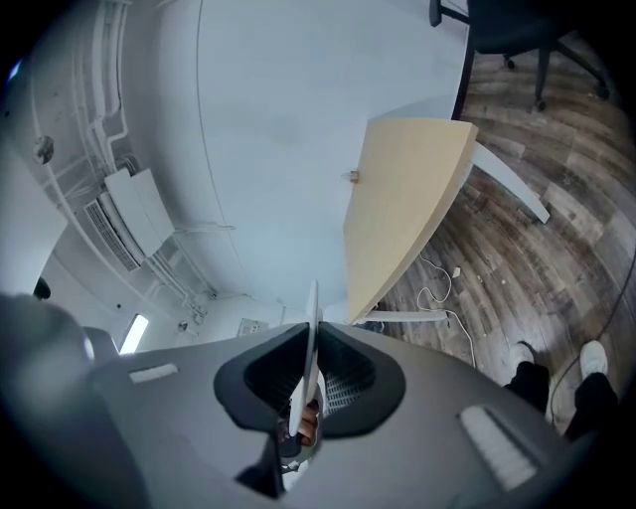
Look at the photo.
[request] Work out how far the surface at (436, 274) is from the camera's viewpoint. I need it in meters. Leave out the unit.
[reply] 1.076
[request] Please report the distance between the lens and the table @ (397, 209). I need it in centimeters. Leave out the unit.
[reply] 50.5
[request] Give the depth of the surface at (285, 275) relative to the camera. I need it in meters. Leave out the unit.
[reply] 2.477
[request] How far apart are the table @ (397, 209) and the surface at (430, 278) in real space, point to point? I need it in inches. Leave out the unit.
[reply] 40.8
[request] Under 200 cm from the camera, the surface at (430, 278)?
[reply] yep
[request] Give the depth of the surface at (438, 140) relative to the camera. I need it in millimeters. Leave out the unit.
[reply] 273
